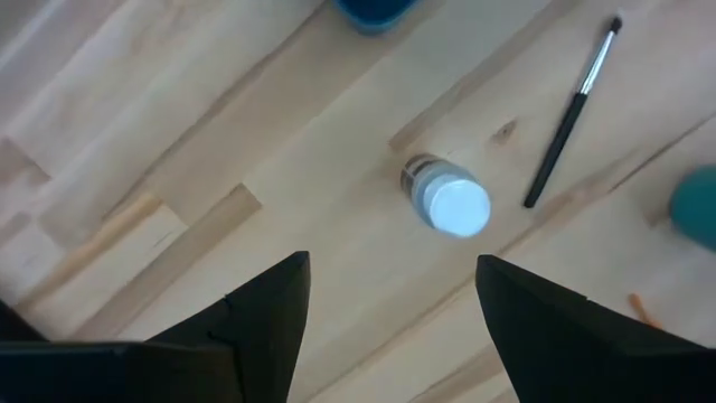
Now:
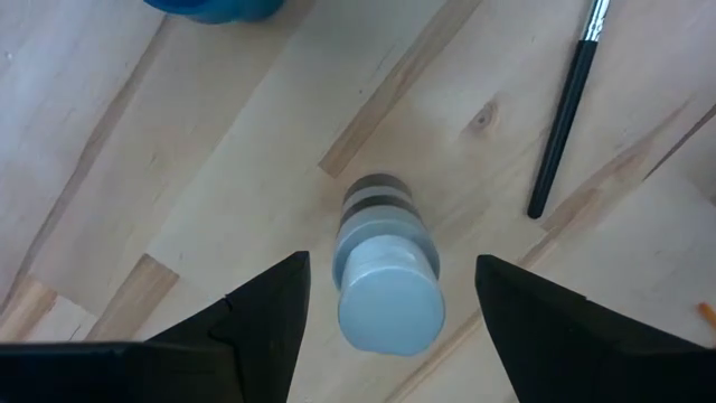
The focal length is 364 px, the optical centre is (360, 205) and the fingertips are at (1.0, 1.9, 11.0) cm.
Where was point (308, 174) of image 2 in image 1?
[378, 147]
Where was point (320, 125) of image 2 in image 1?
[396, 114]
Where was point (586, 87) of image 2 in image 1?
[576, 124]
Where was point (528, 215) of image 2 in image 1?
[524, 205]
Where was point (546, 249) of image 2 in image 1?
[532, 233]
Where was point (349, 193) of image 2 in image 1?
[407, 164]
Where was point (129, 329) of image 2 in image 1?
[210, 242]
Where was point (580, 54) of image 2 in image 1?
[575, 101]
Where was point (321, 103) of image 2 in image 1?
[400, 99]
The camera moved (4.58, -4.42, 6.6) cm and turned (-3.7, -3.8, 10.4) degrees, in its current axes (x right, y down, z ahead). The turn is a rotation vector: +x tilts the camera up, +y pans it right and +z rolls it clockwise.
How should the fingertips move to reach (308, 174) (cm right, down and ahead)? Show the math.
In image 1: (378, 147)
Lens distortion: small
Corrected for the turn = (378, 147) rotated by (3.7, 3.8, -10.4) degrees = (389, 118)
Shift in x = 389 - 308 = 81 px
Pixels from centre = 389 - 360 = 29 px
Depth = (focal length * move right - pixels from centre * move ahead) / shift = (364 * 4.58 - 29 * 6.6) / 81 = (1667.12 - 191.4) / 81 = 1475.72 / 81 = 18.2 cm
Right of the camera = (x - centre x) * depth / focal length = (308 - 360) * 18.2 / 364 = -2.6 cm
Down from the camera = (y - centre y) * depth / focal length = (174 - 205) * 18.2 / 364 = -1.5 cm
Offset = (right, down, depth) - fingertips = (-2.6, -1.5, 18.2) - (1.0, 1.9, 11.0) = (-3.6, -3.4, 7.2) cm
Would the fingertips close on that exact spot? no
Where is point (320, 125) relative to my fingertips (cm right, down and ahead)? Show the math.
In image 1: (396, 114)
Lens distortion: small
Corrected for the turn = (396, 114) rotated by (3.7, 3.8, -10.4) degrees = (402, 81)
Shift in x = 402 - 320 = 82 px
Pixels from centre = 402 - 360 = 42 px
Depth = (focal length * move right - pixels from centre * move ahead) / shift = (364 * 4.58 - 42 * 6.6) / 82 = (1667.12 - 277.2) / 82 = 1389.92 / 82 = 17.0 cm
Right of the camera = (x - centre x) * depth / focal length = (320 - 360) * 17.0 / 364 = -1.9 cm
Down from the camera = (y - centre y) * depth / focal length = (125 - 205) * 17.0 / 364 = -3.7 cm
Offset = (right, down, depth) - fingertips = (-1.9, -3.7, 17.0) - (1.0, 1.9, 11.0) = (-2.9, -5.6, 6.0) cm
Would the fingertips close on that exact spot? no
